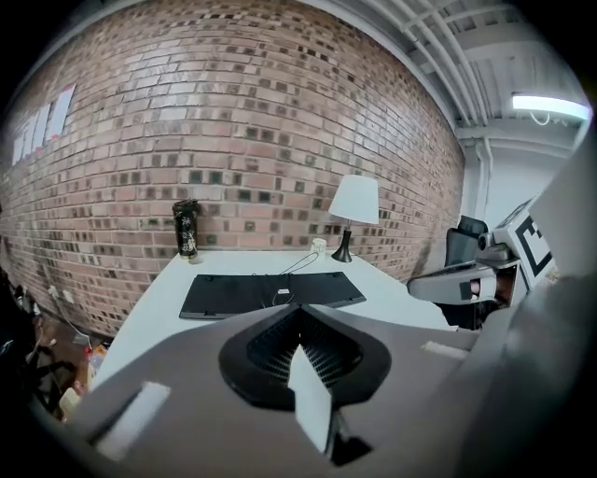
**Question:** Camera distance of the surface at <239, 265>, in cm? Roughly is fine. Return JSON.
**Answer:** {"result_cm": 46}

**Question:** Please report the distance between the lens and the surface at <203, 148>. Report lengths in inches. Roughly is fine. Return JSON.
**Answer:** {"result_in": 16}

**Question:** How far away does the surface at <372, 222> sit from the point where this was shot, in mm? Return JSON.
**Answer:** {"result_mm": 501}

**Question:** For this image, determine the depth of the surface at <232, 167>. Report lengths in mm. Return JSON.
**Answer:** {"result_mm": 467}

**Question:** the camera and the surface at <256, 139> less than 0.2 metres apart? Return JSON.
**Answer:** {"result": false}

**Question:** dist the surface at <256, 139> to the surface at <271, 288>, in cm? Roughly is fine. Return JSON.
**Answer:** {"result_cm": 53}

